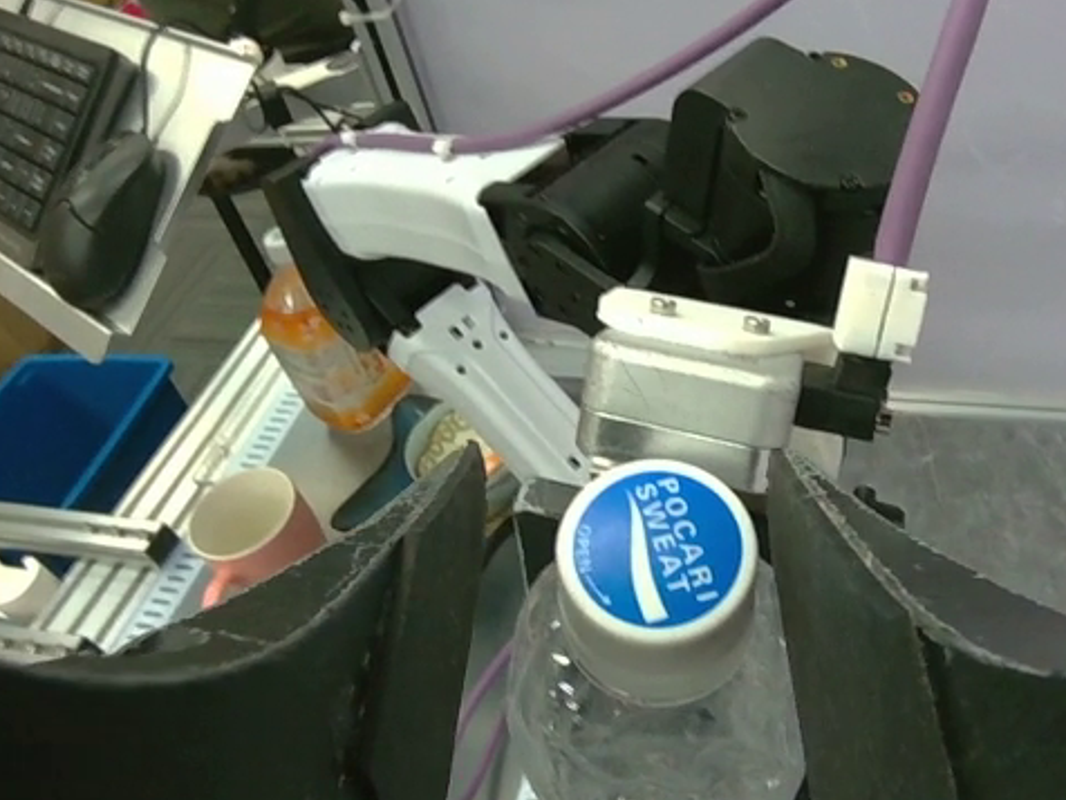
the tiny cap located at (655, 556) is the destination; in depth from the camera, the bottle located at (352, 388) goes closer
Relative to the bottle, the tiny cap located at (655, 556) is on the right in the image.
